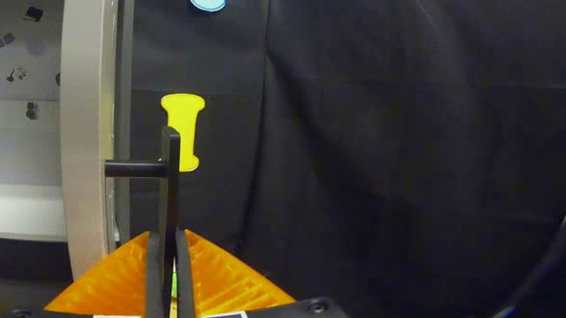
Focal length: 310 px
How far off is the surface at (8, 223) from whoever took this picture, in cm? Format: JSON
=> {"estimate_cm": 38.1}
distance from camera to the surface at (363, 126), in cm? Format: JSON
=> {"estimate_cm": 85.8}
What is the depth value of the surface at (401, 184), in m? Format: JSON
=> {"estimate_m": 0.786}
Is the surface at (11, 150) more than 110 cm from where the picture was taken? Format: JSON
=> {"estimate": false}
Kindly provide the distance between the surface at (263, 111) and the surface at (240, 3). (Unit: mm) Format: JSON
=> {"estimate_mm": 452}
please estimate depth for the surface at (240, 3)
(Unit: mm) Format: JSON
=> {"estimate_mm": 970}
